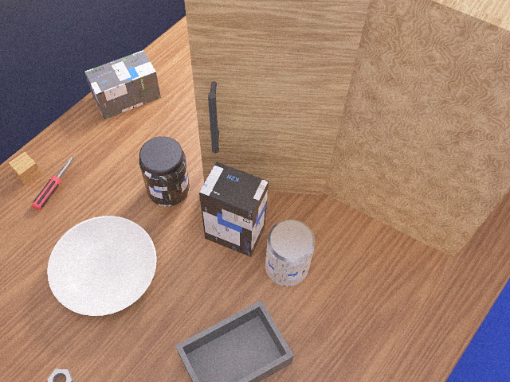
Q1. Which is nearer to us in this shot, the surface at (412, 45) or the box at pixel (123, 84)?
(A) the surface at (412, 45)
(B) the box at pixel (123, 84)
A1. A

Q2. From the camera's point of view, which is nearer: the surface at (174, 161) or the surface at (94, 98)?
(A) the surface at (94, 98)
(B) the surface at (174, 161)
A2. B

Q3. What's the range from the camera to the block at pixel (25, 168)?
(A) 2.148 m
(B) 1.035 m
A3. B

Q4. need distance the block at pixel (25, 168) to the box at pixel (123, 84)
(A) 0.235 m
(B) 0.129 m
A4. A

